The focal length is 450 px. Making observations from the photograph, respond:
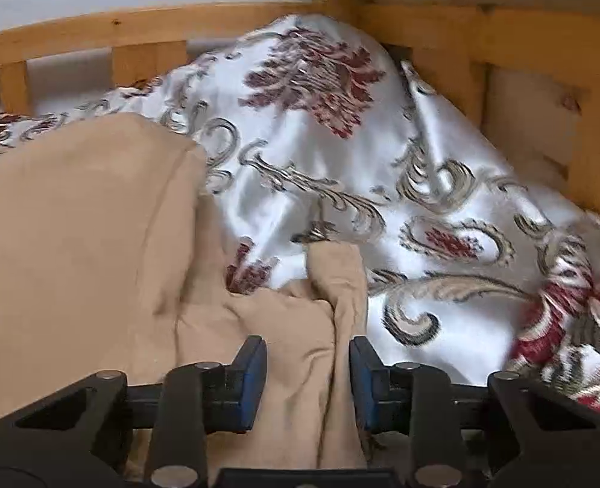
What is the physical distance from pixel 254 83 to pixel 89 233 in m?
0.34

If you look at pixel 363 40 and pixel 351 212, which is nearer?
pixel 351 212

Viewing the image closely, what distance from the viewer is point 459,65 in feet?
1.34

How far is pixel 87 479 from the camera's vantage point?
0.05 meters

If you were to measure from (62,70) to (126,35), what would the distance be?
12.1 centimetres

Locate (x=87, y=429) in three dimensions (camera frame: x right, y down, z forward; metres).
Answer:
(-0.036, 0.031, 0.066)

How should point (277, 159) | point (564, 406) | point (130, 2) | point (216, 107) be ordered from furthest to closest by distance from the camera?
point (130, 2) > point (216, 107) > point (277, 159) > point (564, 406)

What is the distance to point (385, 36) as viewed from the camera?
0.55 meters

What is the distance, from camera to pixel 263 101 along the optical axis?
439 mm

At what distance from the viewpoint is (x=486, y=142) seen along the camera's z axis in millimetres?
356

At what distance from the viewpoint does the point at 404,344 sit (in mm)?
175

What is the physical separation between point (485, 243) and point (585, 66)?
15.8cm

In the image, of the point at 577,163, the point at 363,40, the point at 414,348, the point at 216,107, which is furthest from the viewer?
the point at 363,40

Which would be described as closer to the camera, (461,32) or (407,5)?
(461,32)

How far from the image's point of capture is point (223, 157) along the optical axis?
0.40 metres

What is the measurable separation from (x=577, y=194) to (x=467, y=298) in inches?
7.00

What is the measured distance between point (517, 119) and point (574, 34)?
116 millimetres

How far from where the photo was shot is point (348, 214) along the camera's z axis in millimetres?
336

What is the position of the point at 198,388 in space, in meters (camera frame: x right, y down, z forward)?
(-0.020, 0.028, 0.084)

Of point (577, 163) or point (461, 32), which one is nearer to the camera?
point (577, 163)

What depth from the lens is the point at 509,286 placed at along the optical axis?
0.20 m

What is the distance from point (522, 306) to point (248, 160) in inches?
10.70

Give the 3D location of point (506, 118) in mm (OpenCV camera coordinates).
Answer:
(195, -118, 382)
